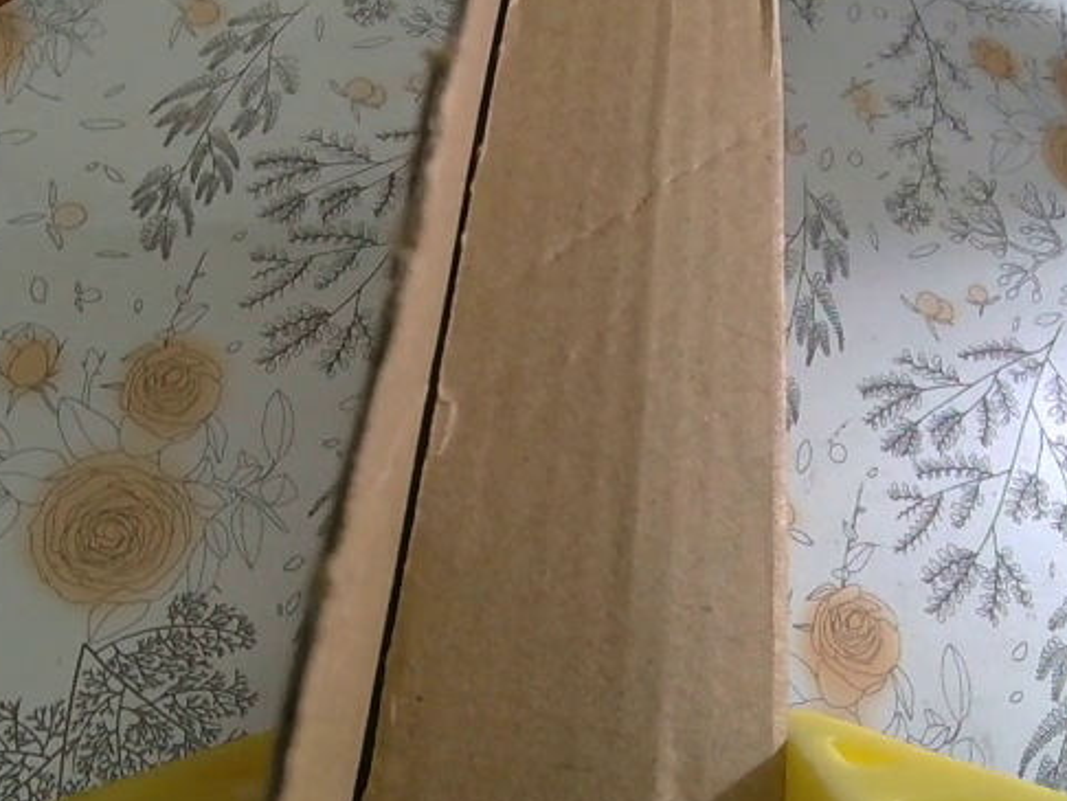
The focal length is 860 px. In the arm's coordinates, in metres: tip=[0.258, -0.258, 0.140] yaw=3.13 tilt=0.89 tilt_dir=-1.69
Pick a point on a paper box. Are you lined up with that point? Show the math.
Paper box: at (596, 468)
Going straight down, the gripper lands at: (553, 759)
Offset right in the image ≈ 0.004 m
Offset up in the image ≈ 0.029 m
Image right, in the arm's axes = (cos(yaw), sin(yaw)) = (cos(3.13), sin(3.13)) = (-1.000, 0.012)
Image up, in the arm's axes = (-sin(yaw), cos(yaw)) = (-0.012, -1.000)
Move = offset right * image right + offset up * image up = 0.004 * (-1.000, 0.012) + 0.029 * (-0.012, -1.000) = (-0.004, -0.029) m
Goal = tip + move = (0.258, -0.258) + (-0.004, -0.029) = (0.254, -0.287) m
Length of the move = sqrt((-0.004)^2 + (-0.029)^2) = 0.029 m
Lined up (within 0.02 m)? 0.029 >= 0.02, so no
